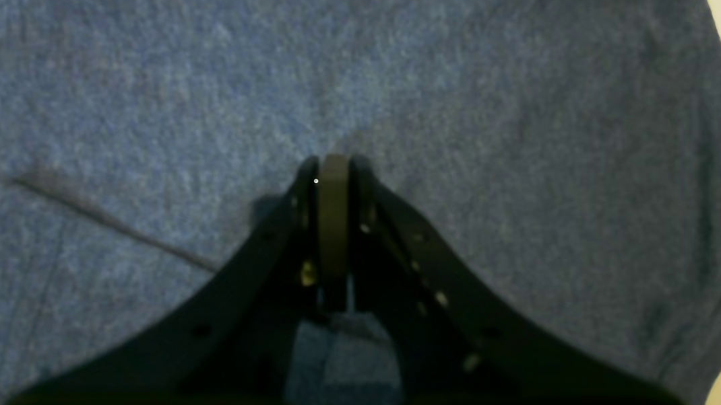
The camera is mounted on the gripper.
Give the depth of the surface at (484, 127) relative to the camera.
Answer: 149 mm
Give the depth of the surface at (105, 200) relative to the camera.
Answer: 139 mm
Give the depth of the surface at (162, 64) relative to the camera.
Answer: 139 mm
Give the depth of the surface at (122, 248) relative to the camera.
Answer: 142 mm
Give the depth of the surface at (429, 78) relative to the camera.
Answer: 146 mm
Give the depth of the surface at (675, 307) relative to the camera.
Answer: 164 mm
